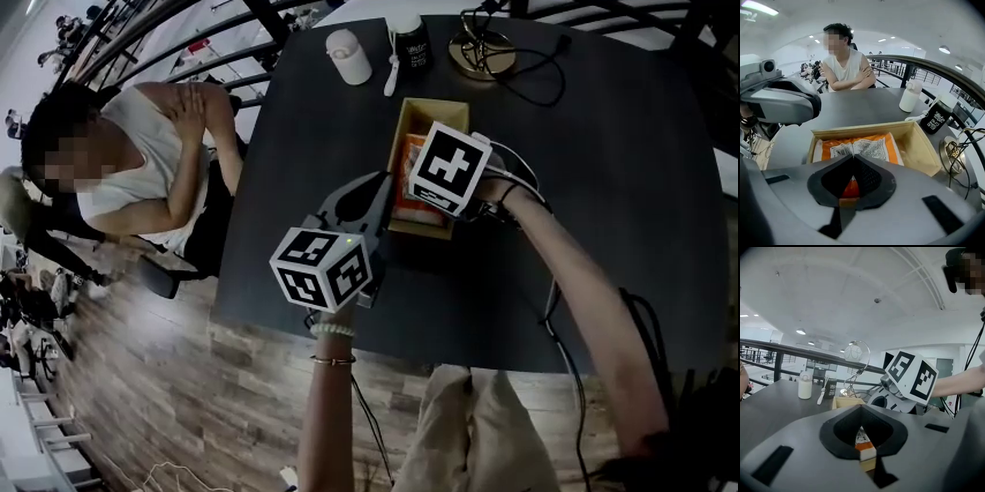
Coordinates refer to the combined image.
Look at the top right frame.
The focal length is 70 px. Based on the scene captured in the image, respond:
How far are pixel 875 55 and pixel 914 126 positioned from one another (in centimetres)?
131.3

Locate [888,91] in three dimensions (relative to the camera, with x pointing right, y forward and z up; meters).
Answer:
(0.178, 0.457, 0.206)

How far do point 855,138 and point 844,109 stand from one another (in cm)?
18.8

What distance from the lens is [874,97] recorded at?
1.255ft

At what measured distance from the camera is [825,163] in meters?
0.07

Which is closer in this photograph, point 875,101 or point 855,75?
point 875,101

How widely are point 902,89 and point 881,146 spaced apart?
0.57 metres

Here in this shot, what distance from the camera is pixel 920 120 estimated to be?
0.27 meters

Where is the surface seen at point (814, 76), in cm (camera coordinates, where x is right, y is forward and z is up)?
(-209.1, 246.7, 204.5)

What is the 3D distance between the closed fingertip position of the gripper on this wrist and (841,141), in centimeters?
3.9

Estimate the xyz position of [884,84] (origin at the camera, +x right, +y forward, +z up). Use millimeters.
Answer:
(330, 965, 545)

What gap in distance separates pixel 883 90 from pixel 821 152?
500 mm

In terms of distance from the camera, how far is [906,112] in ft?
1.01

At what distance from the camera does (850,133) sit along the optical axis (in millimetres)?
136

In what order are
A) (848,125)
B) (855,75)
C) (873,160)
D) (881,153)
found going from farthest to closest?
(855,75), (848,125), (881,153), (873,160)

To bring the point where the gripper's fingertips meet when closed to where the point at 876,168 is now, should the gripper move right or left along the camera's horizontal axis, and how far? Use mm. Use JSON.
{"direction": "right", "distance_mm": 35}

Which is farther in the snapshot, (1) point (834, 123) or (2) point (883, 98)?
(2) point (883, 98)

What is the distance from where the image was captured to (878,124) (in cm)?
14.1

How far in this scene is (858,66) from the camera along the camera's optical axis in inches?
20.87

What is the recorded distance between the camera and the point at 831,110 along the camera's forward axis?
0.29 m

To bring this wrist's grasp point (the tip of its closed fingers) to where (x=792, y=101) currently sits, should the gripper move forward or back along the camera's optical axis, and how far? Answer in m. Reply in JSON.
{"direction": "back", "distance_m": 0.064}

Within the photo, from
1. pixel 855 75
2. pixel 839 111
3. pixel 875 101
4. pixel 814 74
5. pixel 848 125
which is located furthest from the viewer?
pixel 814 74

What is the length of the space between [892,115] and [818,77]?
12.179ft

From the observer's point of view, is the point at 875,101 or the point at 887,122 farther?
the point at 875,101

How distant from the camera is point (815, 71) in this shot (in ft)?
7.77

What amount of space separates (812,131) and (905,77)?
836mm

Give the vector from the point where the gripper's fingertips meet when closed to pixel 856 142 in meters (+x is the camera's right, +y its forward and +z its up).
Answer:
(0.008, 0.025, 0.013)
